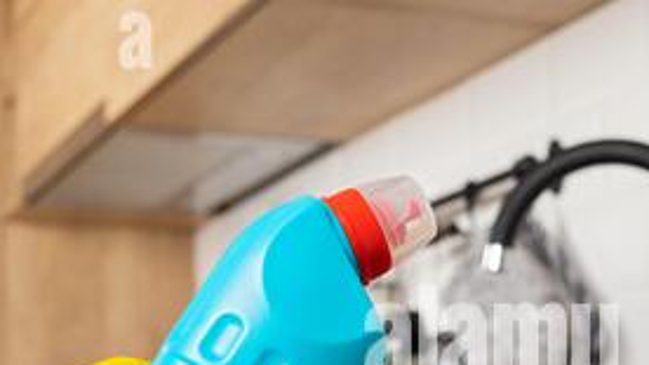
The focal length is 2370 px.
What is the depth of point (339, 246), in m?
1.16
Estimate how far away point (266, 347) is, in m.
1.14
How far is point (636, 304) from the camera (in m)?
1.97
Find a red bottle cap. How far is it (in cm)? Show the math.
Position in the image: (384, 222)
Edges: (349, 239), (429, 206)
Apparent size = sqrt((429 - 349)**2 + (239 - 206)**2) = 87 px
Physical size ~ 4.3 cm
Distance = focal length * physical size / apparent size = 2370 * 4.3 / 87 = 117.1 cm
